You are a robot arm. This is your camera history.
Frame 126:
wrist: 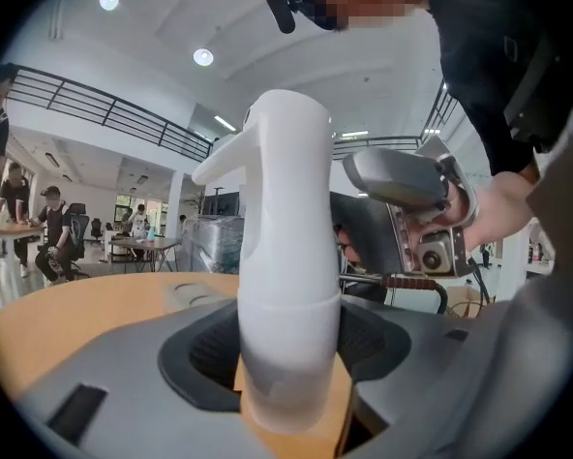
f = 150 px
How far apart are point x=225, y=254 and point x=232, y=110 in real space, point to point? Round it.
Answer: 7.4 metres
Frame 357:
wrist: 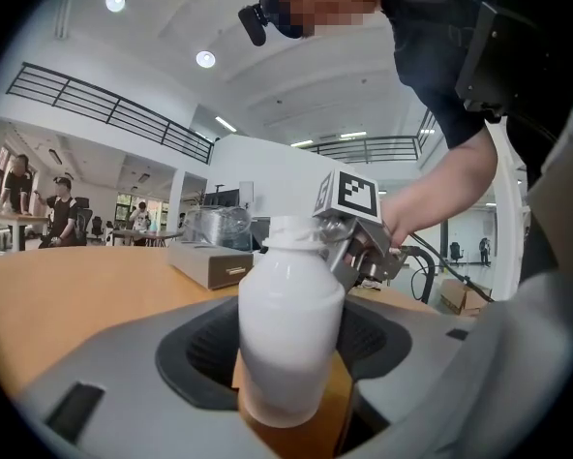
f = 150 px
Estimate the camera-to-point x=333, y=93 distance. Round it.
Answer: 4.7 metres
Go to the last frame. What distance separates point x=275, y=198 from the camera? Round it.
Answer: 3.5 metres
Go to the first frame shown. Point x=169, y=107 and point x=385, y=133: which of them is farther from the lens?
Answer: point x=385, y=133
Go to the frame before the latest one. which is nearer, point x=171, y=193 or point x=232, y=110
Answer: point x=171, y=193
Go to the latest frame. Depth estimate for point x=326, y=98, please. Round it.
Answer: 5.0 metres
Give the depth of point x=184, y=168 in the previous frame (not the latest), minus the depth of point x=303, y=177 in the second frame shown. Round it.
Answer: 0.9 metres
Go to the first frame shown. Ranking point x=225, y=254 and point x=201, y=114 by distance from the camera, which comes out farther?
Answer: point x=201, y=114
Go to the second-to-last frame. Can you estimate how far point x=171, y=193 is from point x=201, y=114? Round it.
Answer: 4.2 metres
